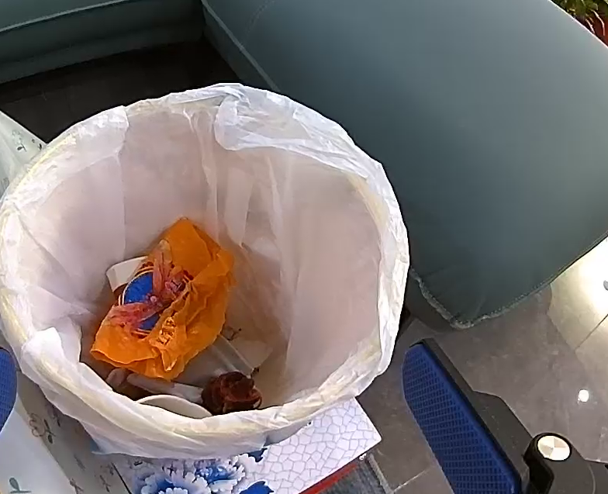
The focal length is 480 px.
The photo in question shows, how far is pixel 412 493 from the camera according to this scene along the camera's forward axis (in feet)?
2.14

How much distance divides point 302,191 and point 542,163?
32.7cm

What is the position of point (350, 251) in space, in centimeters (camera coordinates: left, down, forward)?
(-3.2, 0.3, 33.7)

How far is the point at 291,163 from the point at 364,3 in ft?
1.35

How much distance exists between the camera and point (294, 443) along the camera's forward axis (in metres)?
0.47

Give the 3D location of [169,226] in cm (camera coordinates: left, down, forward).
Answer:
(12.1, -1.9, 42.3)

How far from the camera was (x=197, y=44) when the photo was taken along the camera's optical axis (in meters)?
1.16

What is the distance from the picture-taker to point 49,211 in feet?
0.96

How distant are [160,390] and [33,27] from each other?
2.159 feet

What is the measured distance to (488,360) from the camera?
2.690 ft

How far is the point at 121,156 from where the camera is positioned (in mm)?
337

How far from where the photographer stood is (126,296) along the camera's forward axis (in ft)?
1.28

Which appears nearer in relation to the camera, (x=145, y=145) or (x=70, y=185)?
(x=70, y=185)

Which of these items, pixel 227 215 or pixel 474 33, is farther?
pixel 474 33

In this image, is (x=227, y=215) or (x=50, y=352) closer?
(x=50, y=352)

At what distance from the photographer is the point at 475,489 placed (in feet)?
0.26

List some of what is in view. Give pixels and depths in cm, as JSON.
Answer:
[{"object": "orange plastic bag", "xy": [166, 308], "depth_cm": 39.9}, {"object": "white-lined bin", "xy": [364, 191], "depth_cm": 32.1}]

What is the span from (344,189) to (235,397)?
17.5cm
